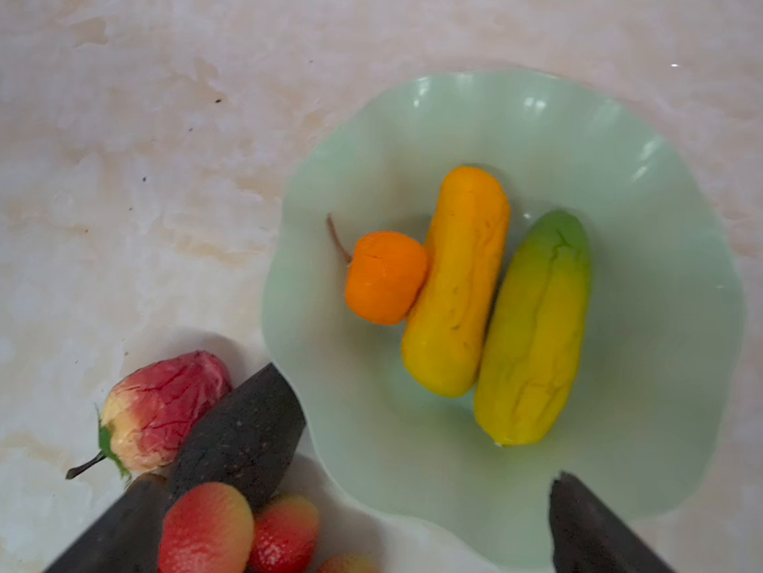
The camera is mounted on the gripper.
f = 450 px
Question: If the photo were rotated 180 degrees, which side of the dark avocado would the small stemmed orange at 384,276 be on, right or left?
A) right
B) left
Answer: B)

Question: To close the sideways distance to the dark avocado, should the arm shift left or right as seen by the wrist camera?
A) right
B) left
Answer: B)

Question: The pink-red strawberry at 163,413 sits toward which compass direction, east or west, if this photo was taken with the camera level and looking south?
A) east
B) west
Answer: A)

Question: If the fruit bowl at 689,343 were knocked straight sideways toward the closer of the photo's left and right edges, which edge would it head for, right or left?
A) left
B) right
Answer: B)

